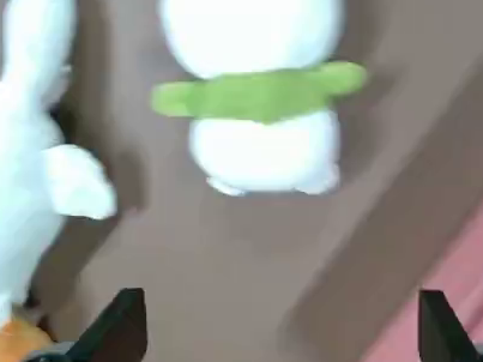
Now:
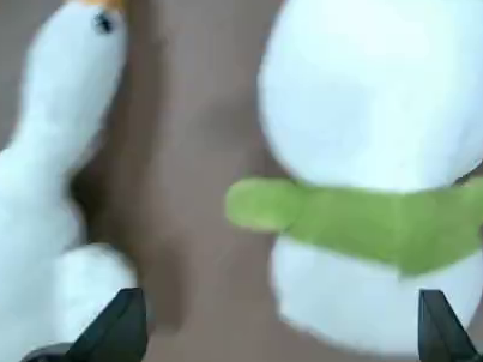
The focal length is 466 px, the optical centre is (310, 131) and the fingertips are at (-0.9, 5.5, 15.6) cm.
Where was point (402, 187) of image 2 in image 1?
[258, 68]
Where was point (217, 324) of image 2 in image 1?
[170, 200]
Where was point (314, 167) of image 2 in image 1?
[206, 66]
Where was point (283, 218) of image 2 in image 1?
[191, 106]
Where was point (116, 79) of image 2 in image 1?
[72, 28]
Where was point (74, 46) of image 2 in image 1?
[35, 4]
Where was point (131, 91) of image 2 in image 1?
[85, 38]
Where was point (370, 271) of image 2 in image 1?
[244, 125]
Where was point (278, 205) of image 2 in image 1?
[188, 98]
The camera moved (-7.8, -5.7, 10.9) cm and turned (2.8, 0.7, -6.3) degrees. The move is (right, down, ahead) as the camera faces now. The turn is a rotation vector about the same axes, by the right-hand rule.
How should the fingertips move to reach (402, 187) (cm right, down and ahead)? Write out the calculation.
Same point in image 1: (258, 68)
Lens distortion: small
Without the rotation = (258, 68) rotated by (-2.8, -0.7, 6.3) degrees = (259, 85)
Disparity in x = 259 - 402 = -143 px
Pixels from centre = 259 - 310 = -51 px
Depth = (focal length * move right - pixels from centre * move ahead) / disparity = (466 * (-7.8) - (-51) * 10.9) / (-143) = (-3634.8 - (-555.9)) / (-143) = -3078.9 / (-143) = 21.5 cm
Right of the camera = (x - centre x) * depth / focal length = (402 - 310) * 21.5 / 466 = 4.2 cm
Down from the camera = (y - centre y) * depth / focal length = (187 - 131) * 21.5 / 466 = 2.6 cm
From the fingertips = (right, down, depth) - fingertips = (4.2, 2.6, 21.5) - (-0.9, 5.5, 15.6) = (5.1, -2.9, 5.9) cm
Between the fingers? no
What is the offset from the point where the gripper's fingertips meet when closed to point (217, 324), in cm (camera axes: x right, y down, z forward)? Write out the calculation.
Same point in image 1: (170, 200)
Lens distortion: small
Without the rotation = (170, 200) rotated by (-2.8, -0.7, 6.3) degrees = (155, 207)
Disparity in y = 207 - 324 = -117 px
Pixels from centre = 207 - 131 = 76 px
Depth = (focal length * move down - pixels from centre * move ahead) / disparity = (466 * (-5.7) - 76 * 10.9) / (-117) = (-2656.2 - 828.4) / (-117) = -3484.6 / (-117) = 29.8 cm
Right of the camera = (x - centre x) * depth / focal length = (217 - 310) * 29.8 / 466 = -5.9 cm
Down from the camera = (y - centre y) * depth / focal length = (324 - 131) * 29.8 / 466 = 12.3 cm
From the fingertips = (right, down, depth) - fingertips = (-5.9, 12.3, 29.8) - (-0.9, 5.5, 15.6) = (-5.0, 6.8, 14.2) cm
Between the fingers? no
